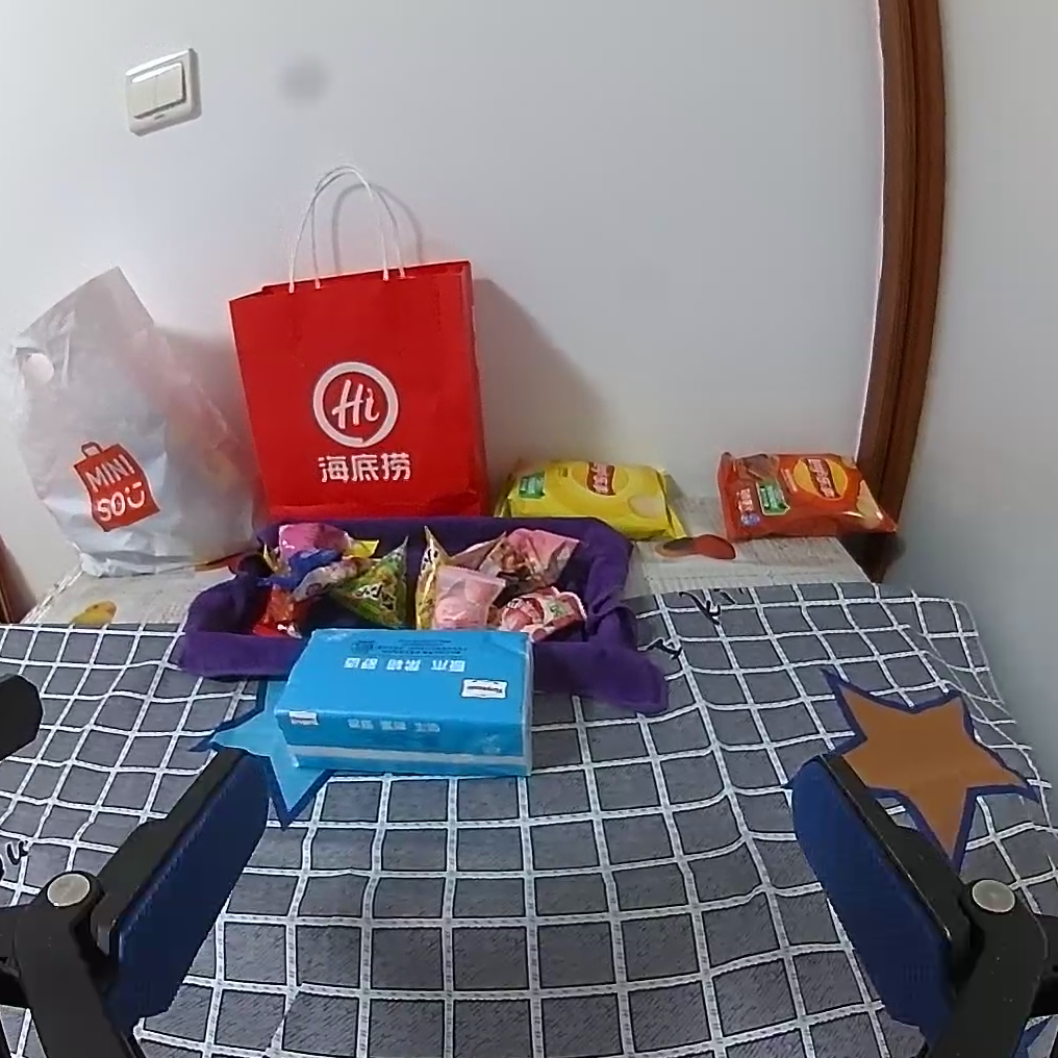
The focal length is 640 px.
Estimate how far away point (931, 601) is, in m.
0.528
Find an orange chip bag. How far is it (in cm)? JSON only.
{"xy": [770, 493], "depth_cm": 65.1}
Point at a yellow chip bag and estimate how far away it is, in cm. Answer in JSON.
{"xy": [613, 493], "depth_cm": 65.4}
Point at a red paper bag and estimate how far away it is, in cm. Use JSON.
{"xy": [359, 371], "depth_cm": 55.3}
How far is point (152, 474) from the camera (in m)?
0.554
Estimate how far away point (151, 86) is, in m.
0.444
